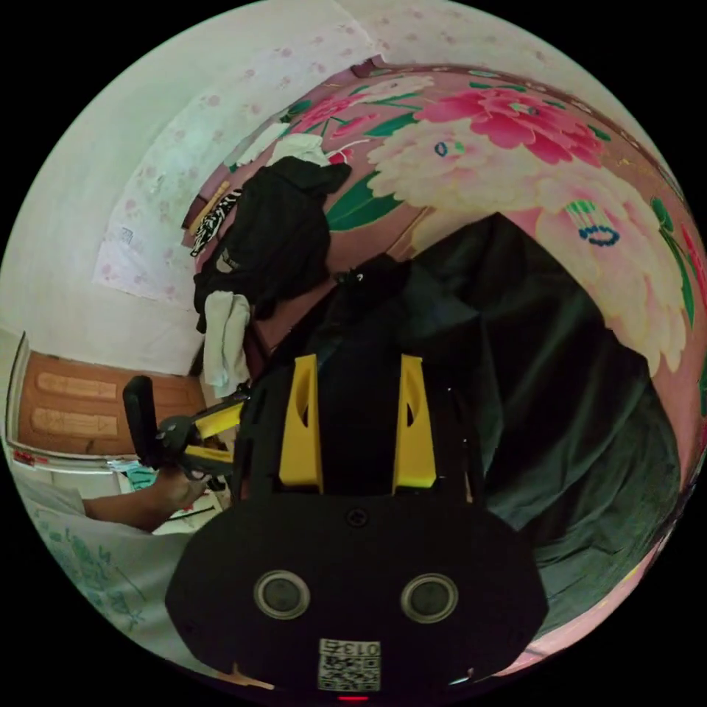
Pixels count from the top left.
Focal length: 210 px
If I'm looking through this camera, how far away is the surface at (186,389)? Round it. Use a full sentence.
The surface at (186,389) is at a depth of 1.49 m.
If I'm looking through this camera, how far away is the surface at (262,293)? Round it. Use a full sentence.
The surface at (262,293) is at a depth of 0.32 m.
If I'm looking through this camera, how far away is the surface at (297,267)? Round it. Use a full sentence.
The surface at (297,267) is at a depth of 0.29 m.
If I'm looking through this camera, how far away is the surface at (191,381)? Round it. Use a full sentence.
The surface at (191,381) is at a depth of 1.60 m.
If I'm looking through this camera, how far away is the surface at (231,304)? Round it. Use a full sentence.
The surface at (231,304) is at a depth of 0.34 m.
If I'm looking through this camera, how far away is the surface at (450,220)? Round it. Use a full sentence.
The surface at (450,220) is at a depth of 0.21 m.
